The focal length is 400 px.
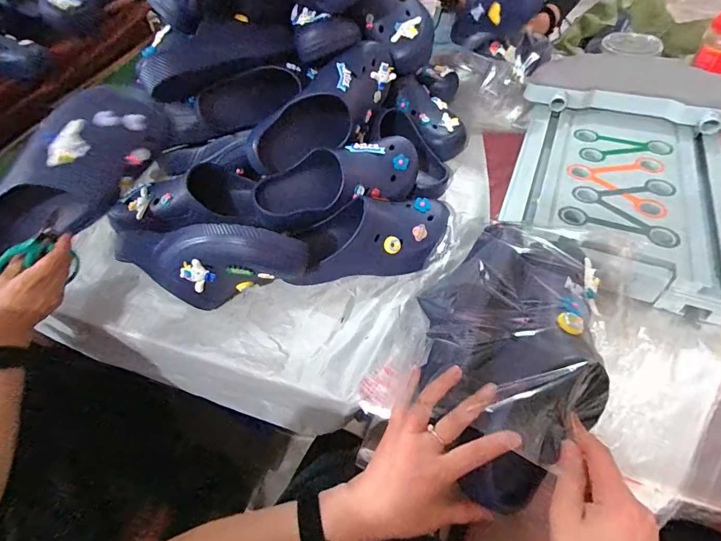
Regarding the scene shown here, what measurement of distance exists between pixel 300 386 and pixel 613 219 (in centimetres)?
49.2

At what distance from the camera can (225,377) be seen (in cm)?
58.2

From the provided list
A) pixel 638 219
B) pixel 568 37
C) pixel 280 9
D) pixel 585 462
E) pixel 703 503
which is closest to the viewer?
pixel 585 462

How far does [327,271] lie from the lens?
1.935ft

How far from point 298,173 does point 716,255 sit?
22.84 inches

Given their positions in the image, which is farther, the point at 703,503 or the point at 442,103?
the point at 442,103

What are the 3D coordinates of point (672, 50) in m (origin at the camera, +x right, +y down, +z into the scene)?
(0.926, -0.657, 1.204)

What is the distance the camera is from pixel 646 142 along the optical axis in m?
0.69

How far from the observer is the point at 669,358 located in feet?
1.67

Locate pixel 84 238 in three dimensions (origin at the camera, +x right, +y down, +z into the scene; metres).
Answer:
(-0.478, -0.055, 0.676)

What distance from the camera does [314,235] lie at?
2.093 ft

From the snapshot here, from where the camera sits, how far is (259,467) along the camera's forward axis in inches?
40.42

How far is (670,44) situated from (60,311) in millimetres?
1663

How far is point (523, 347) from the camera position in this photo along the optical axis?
400mm

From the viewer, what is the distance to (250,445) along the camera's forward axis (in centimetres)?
96.6

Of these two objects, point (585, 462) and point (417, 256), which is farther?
point (417, 256)

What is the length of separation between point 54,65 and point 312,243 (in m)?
0.85

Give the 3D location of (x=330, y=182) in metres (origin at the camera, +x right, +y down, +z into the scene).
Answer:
(-0.047, -0.139, 0.621)

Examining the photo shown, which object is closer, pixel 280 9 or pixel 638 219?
pixel 638 219

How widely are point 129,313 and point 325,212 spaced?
33.3 centimetres

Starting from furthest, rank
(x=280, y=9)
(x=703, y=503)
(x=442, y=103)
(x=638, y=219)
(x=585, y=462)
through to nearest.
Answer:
(x=442, y=103) > (x=280, y=9) > (x=638, y=219) > (x=703, y=503) > (x=585, y=462)

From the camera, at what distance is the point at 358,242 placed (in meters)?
0.58

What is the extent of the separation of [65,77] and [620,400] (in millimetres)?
1313
